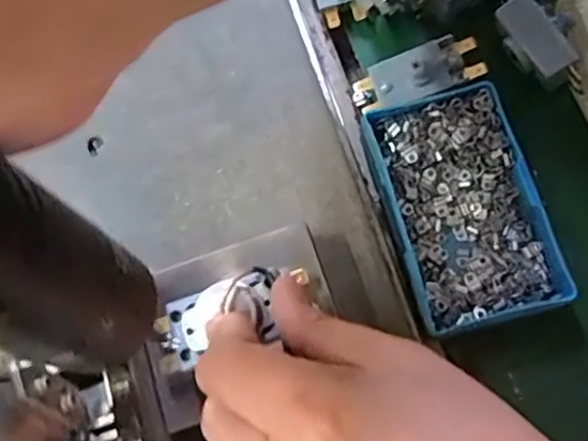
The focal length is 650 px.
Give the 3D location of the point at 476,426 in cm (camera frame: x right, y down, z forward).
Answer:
(5.2, 5.9, 18.9)

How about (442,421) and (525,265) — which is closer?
(442,421)

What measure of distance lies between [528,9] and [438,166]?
0.094m

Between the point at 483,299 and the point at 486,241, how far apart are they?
1.19 inches

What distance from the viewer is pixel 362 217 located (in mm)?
307

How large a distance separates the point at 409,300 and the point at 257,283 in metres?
0.083

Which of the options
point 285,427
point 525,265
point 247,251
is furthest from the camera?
point 525,265

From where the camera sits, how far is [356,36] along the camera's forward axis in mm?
358

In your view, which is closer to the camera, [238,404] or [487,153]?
[238,404]

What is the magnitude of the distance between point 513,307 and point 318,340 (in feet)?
0.385

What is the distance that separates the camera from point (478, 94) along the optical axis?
32.2 centimetres

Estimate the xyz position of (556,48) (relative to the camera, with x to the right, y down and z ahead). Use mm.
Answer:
(132, -86, 315)

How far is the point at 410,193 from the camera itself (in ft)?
1.060

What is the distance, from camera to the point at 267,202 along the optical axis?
1.027ft

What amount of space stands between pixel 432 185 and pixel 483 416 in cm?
15.3

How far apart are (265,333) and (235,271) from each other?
3.6 cm

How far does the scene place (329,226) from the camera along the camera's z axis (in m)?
0.305

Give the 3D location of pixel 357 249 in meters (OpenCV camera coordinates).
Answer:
(0.029, 0.014, 0.301)

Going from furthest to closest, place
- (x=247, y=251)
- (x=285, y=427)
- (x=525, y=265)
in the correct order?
(x=525, y=265) > (x=247, y=251) > (x=285, y=427)

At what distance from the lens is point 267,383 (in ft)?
0.618

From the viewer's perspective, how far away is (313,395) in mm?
182

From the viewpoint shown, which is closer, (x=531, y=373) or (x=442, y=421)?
(x=442, y=421)

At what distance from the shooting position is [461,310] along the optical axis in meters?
0.304
